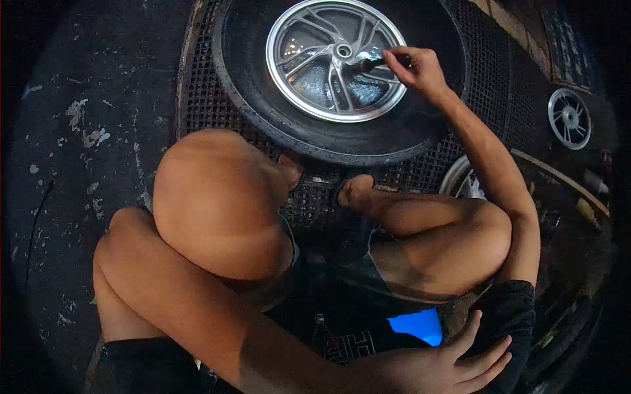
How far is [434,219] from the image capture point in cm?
29.3

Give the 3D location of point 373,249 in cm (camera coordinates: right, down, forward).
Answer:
(10.5, 9.4, 35.2)

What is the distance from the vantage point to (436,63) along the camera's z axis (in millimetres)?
234

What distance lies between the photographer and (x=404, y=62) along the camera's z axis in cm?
25.3

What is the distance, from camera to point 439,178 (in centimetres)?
67.4

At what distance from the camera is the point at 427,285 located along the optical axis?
0.771 feet

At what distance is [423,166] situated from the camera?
65.7 cm

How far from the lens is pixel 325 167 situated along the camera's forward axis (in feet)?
2.209

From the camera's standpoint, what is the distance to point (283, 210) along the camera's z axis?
2.241 feet

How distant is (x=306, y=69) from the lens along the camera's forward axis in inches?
18.72
